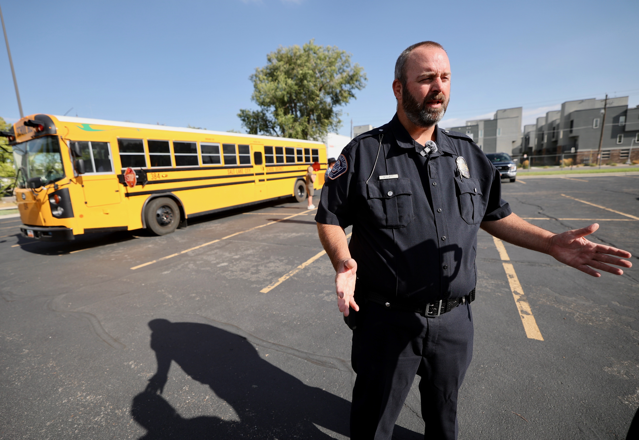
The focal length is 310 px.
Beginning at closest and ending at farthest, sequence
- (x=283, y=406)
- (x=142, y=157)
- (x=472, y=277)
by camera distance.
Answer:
(x=472, y=277), (x=283, y=406), (x=142, y=157)

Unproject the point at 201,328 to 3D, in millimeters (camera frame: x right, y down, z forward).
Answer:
(-1298, 1193, 3420)

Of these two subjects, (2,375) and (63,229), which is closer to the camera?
(2,375)

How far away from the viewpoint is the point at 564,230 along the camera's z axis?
7.39 meters

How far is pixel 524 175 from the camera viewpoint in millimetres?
25344

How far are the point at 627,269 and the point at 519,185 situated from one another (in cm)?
1412

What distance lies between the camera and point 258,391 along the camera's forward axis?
8.01ft

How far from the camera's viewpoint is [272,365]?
2.76m

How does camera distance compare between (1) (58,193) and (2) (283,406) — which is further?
(1) (58,193)

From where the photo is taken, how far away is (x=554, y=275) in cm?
447

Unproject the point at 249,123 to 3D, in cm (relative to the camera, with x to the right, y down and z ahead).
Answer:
(-675, -933, 2983)

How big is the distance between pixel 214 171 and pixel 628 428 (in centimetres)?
965

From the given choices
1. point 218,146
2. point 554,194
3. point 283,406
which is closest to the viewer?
point 283,406

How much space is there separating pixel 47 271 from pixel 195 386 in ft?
16.1

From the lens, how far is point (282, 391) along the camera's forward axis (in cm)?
243

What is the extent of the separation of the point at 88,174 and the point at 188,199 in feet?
8.34

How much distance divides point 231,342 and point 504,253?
16.1 feet

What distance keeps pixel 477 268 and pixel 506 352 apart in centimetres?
244

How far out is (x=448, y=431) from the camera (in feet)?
5.50

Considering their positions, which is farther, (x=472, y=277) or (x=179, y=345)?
(x=179, y=345)

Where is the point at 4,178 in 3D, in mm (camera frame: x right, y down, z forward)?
(-16141, -2135, 15883)

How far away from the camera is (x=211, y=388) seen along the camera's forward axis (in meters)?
2.49

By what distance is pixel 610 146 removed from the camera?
4675 cm
